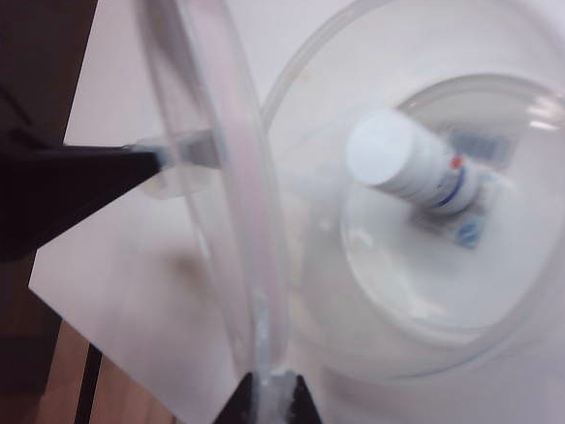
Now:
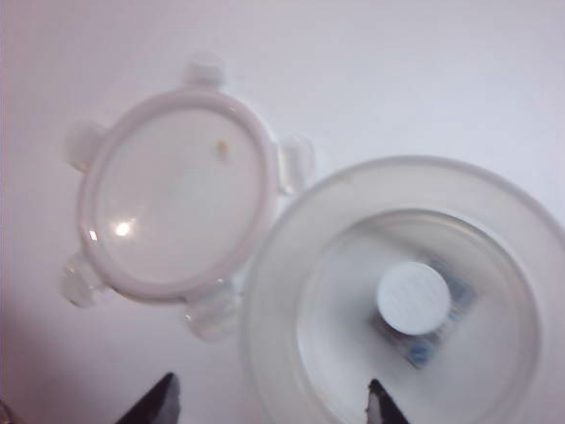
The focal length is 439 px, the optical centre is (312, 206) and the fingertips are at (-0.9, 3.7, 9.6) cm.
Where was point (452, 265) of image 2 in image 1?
[475, 126]
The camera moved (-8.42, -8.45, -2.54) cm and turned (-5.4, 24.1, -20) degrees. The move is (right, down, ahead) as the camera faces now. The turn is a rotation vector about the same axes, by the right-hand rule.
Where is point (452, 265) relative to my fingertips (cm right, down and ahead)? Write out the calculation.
Match in image 1: (475, 126)
Lens distortion: small
Corrected for the turn = (475, 126) rotated by (5.4, -24.1, 20) degrees = (311, 117)
Shift in y = 117 - 265 = -148 px
Pixels from centre = 117 - 206 = -89 px
Depth = (focal length · move down - pixels from centre · move ahead) / shift = (439 · (-8.45) - (-89) · (-2.54)) / (-148) = (-3709.55 - 226.06) / (-148) = -3935.61 / (-148) = 26.6 cm
Right of the camera = (x - centre x) · depth / focal length = (452 - 312) · 26.6 / 439 = 8.5 cm
Down from the camera = (y - centre y) · depth / focal length = (265 - 206) · 26.6 / 439 = 3.6 cm
Offset = (right, down, depth) - fingertips = (8.5, 3.6, 26.6) - (-0.9, 3.7, 9.6) = (9.4, -0.1, 17.0) cm
Would the fingertips close on that exact spot? no
